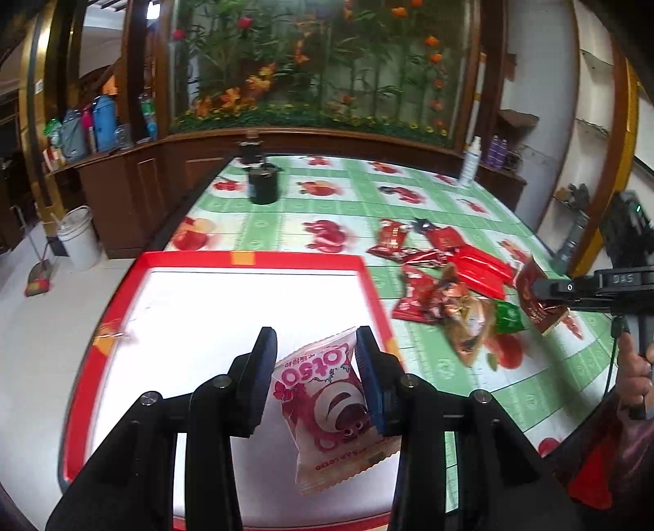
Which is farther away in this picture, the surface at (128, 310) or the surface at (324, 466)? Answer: The surface at (128, 310)
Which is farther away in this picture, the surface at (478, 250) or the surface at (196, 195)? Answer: The surface at (196, 195)
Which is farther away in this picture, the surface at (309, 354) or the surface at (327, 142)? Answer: The surface at (327, 142)
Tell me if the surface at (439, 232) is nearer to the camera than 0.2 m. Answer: No
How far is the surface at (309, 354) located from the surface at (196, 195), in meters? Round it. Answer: 0.41 m
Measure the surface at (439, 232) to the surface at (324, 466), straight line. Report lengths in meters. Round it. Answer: 0.37 m
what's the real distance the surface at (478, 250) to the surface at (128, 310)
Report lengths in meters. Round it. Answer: 0.49 m
